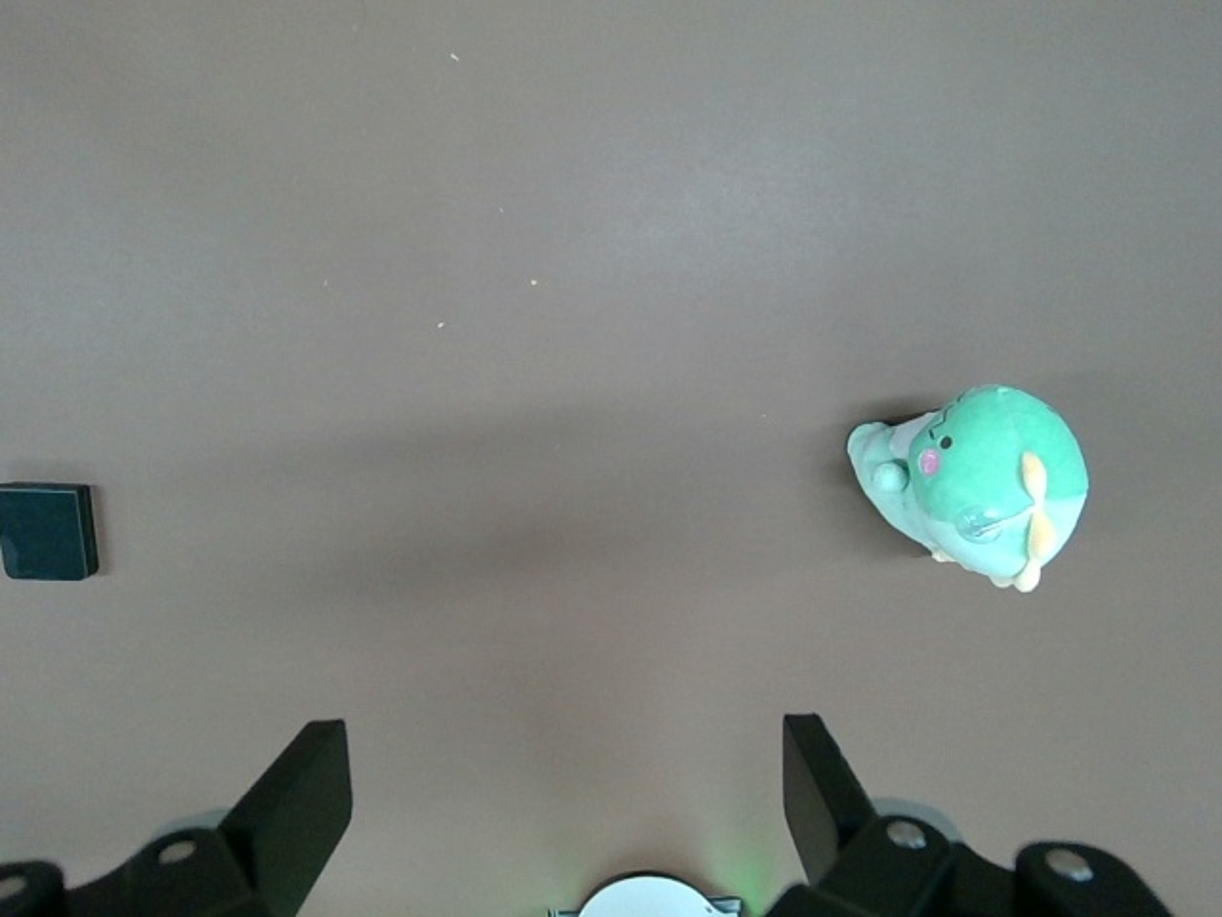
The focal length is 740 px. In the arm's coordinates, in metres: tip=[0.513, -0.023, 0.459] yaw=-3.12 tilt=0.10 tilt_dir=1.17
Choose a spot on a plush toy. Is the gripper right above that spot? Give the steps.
Plush toy: at (978, 478)
Spot straight below the gripper: (619, 420)
Error right in the picture ~ 0.223 m
Error up in the picture ~ -0.012 m
Picture right, in the arm's axes = (cos(yaw), sin(yaw)) = (cos(-3.12), sin(-3.12)) = (-1.000, -0.022)
Picture up, in the arm's axes = (-sin(yaw), cos(yaw)) = (0.022, -1.000)
Move = error right * picture right + error up * picture up = 0.223 * (-1.000, -0.022) + (-0.012) * (0.022, -1.000) = (-0.223, 0.007) m
Target = tip + move = (0.513, -0.023) + (-0.223, 0.007) = (0.290, -0.016) m
Distance to move = sqrt((-0.223)**2 + 0.007**2) = 0.223 m
Lined up (within 0.02 m)? 0.223 >= 0.02, so no
